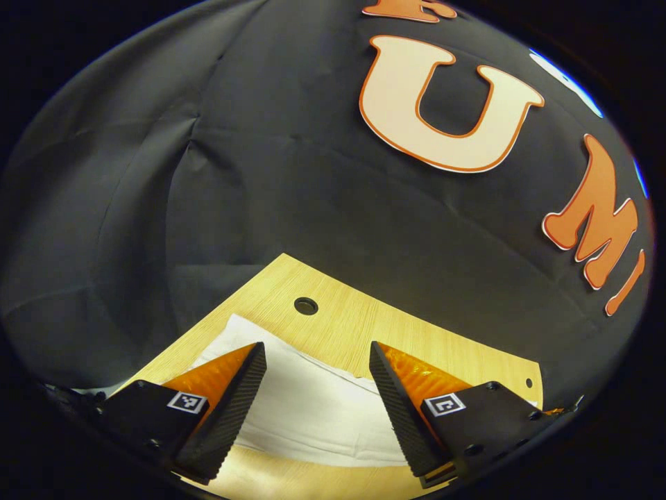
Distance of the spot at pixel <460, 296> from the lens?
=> 42.3 centimetres, roughly.
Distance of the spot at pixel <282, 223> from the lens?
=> 49.1 centimetres, roughly.
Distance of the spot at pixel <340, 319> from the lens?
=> 48.2 centimetres, roughly.
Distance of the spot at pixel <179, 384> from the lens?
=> 7.0 centimetres, roughly.
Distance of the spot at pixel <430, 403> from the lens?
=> 6.3 centimetres, roughly.
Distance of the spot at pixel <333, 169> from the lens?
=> 38.0 centimetres, roughly.
